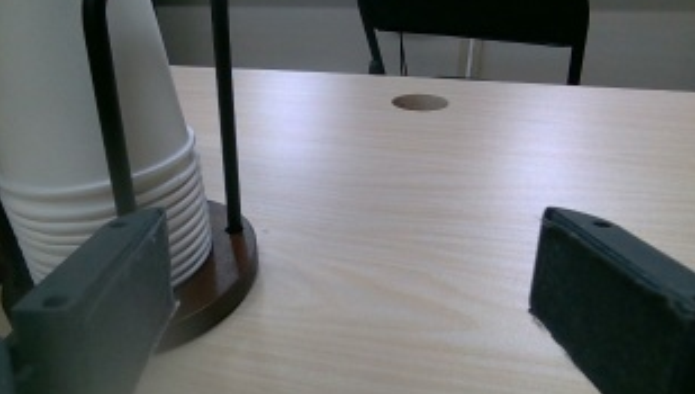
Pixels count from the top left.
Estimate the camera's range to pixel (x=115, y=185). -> 14.9 cm.
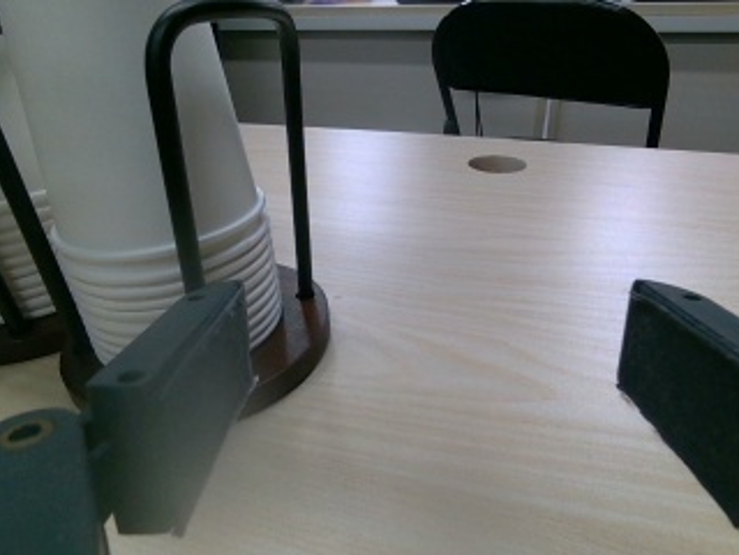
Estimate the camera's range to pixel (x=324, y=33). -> 160.3 cm.
